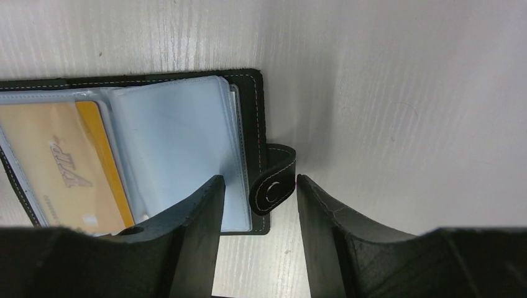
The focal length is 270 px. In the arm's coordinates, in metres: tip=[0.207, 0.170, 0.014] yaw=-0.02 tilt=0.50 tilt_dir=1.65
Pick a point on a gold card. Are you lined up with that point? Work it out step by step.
Gold card: at (55, 133)
Going straight down, the gripper lands at: (259, 180)
Error right in the picture ~ -0.110 m
Error up in the picture ~ 0.026 m
Picture right, in the arm's axes = (cos(yaw), sin(yaw)) = (cos(-0.02), sin(-0.02)) = (1.000, -0.020)
Picture up, in the arm's axes = (-sin(yaw), cos(yaw)) = (0.020, 1.000)
Move = error right * picture right + error up * picture up = -0.110 * (1.000, -0.020) + 0.026 * (0.020, 1.000) = (-0.109, 0.028) m
New position = tip + move = (0.207, 0.170) + (-0.109, 0.028) = (0.098, 0.198) m
Distance to move = sqrt((-0.109)**2 + 0.028**2) = 0.113 m
Lined up (within 0.02 m)? 0.113 >= 0.02, so no
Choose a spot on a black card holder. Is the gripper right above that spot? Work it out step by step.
Black card holder: at (270, 158)
Going straight down, the gripper lands at: (259, 180)
Error right in the picture ~ 0.006 m
Error up in the picture ~ 0.012 m
Picture right, in the arm's axes = (cos(yaw), sin(yaw)) = (cos(-0.02), sin(-0.02)) = (1.000, -0.020)
Picture up, in the arm's axes = (-sin(yaw), cos(yaw)) = (0.020, 1.000)
Move = error right * picture right + error up * picture up = 0.006 * (1.000, -0.020) + 0.012 * (0.020, 1.000) = (0.006, 0.012) m
New position = tip + move = (0.207, 0.170) + (0.006, 0.012) = (0.213, 0.182) m
Distance to move = sqrt(0.006**2 + 0.012**2) = 0.013 m
Lined up (within 0.02 m)? 0.013 < 0.02, so yes
